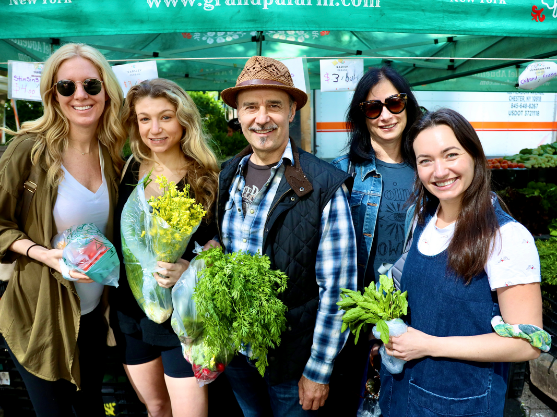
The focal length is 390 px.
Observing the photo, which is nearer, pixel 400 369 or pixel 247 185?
pixel 400 369

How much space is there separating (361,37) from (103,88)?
3.31 m

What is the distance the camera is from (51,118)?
87.2 inches

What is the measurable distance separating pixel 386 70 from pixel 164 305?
1891mm

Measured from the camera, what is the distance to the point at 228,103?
218 cm

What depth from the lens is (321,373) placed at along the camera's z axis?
1.92 metres

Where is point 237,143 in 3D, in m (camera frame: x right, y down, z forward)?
(-0.66, -1.05, 6.23)

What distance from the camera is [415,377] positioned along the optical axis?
1671mm

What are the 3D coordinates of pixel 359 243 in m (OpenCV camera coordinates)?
(0.50, 0.22, 2.40)

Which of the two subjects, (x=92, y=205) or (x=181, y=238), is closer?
(x=181, y=238)

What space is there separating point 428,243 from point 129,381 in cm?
225

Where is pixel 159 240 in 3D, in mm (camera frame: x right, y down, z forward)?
(-562, 152, 1827)

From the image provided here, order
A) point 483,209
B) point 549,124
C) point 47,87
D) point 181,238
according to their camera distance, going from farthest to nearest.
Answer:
1. point 549,124
2. point 47,87
3. point 181,238
4. point 483,209

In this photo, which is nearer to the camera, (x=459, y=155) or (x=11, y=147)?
(x=459, y=155)

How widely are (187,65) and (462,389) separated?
502 cm

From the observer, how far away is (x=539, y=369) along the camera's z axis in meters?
3.21

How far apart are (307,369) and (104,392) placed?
1.75 metres

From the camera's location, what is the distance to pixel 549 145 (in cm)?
726

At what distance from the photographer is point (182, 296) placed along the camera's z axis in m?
1.84

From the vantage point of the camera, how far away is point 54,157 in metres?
2.14

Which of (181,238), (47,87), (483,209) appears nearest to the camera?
(483,209)

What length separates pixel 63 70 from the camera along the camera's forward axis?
219 centimetres

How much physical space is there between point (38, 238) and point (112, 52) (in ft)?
10.8
